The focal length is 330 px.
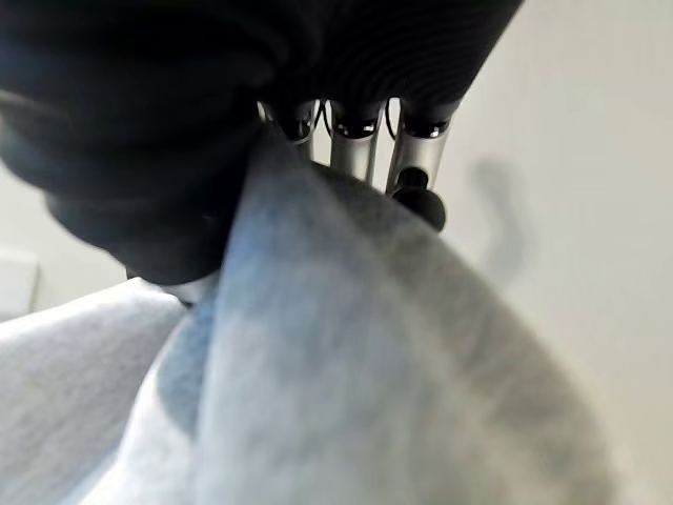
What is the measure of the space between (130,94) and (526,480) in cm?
9.9

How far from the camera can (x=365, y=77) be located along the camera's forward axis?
76mm

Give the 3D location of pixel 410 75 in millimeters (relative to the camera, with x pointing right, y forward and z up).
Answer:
(20, 76, 44)

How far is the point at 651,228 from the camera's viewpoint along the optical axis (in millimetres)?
338

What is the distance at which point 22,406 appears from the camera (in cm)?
9.5

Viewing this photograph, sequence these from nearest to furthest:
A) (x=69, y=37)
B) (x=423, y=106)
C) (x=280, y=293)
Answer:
(x=69, y=37)
(x=280, y=293)
(x=423, y=106)

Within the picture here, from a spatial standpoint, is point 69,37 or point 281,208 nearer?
point 69,37

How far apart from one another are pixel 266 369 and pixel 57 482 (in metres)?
0.08

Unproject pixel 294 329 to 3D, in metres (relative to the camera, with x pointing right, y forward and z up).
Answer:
(-0.005, 0.064, -0.012)

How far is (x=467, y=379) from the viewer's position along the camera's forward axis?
0.236ft

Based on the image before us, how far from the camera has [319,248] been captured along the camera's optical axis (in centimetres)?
7.2

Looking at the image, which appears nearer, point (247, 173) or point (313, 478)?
point (313, 478)

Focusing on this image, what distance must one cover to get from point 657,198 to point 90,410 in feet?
1.60

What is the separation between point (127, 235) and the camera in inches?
2.77

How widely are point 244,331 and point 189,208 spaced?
2.9 centimetres

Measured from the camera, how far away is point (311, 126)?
0.348 feet

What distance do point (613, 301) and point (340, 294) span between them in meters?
0.42

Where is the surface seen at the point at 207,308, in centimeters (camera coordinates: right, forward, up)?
(-2.7, 7.8, -0.9)

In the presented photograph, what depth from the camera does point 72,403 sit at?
98mm

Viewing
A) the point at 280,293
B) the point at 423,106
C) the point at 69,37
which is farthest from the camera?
the point at 423,106

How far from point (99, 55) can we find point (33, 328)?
0.315 feet

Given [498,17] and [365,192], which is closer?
[498,17]

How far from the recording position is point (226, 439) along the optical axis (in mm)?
57
